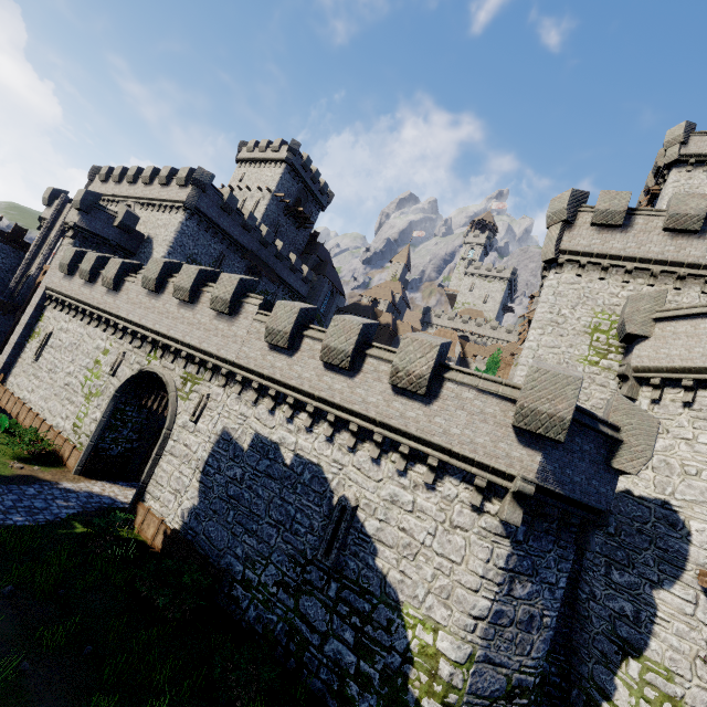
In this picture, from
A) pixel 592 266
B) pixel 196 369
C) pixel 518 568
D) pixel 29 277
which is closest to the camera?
pixel 518 568

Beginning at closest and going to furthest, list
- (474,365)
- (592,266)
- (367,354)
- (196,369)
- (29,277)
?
1. (367,354)
2. (196,369)
3. (592,266)
4. (29,277)
5. (474,365)

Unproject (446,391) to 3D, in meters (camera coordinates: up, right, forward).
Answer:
(-1.24, 3.04, 11.53)

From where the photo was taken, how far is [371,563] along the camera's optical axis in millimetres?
11359

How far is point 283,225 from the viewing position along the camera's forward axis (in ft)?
166

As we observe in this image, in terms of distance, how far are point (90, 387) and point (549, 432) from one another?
914 inches

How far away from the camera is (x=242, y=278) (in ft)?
54.4

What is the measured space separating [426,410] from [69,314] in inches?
994

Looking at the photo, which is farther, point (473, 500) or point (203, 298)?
point (203, 298)

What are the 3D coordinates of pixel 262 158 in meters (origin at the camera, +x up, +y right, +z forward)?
(27.61, -12.91, 50.06)

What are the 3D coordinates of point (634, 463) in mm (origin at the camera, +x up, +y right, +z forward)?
(-3253, 8320, 10461)

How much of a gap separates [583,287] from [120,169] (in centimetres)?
4592

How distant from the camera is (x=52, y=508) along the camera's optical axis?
1478 centimetres

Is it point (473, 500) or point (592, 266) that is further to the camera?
point (592, 266)

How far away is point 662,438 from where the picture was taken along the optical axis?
13.3m

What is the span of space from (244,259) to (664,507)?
37497mm

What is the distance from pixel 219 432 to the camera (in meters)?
15.5

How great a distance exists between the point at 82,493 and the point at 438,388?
57.3 feet

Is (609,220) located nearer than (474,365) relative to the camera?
Yes

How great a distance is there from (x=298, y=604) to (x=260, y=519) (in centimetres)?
314

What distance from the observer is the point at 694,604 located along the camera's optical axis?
36.1 feet

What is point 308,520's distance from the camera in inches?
498

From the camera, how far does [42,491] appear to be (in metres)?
15.8
